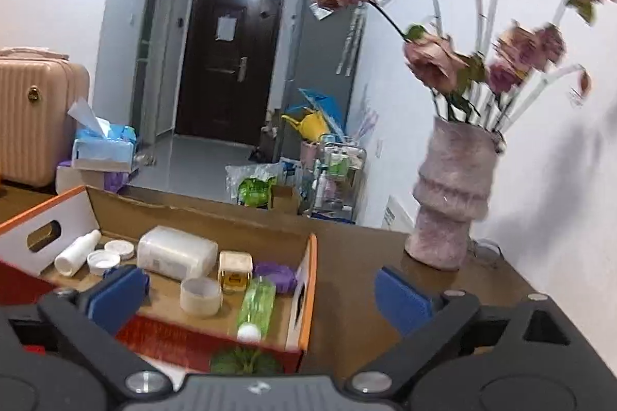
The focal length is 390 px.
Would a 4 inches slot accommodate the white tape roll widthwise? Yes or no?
Yes.
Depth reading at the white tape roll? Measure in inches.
14.7
